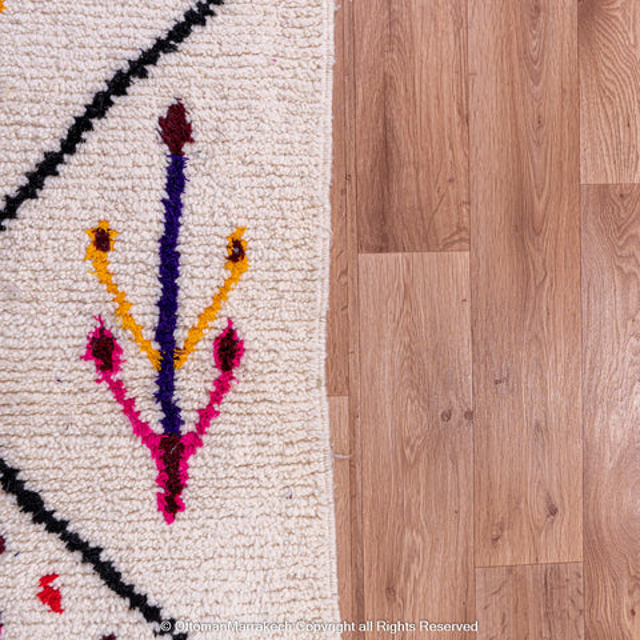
Input: Distance of the point at (539, 279) from the lens? No need to be exact. Reply in plain English.
Output: 808 millimeters or so.
Input: Checking: how far is the point at (378, 539) from my camera right now? No need to be exact. Reply in plain English.
Output: Close to 789 millimeters.
Input: Is the gap between the camera and the laminate plank located at (415, 439) smaller than 1000 millimeters? (Y/N)
Output: Y
Input: What distance separates the point at (334, 112) from the camera? No need to be exact. Reply in plain English.
Output: Around 786 millimeters.
Input: What's the 3D distance the laminate plank located at (415, 439) to the point at (28, 216)? No need to be exact. Reply in plain English.
Output: Estimated: 440 millimeters.
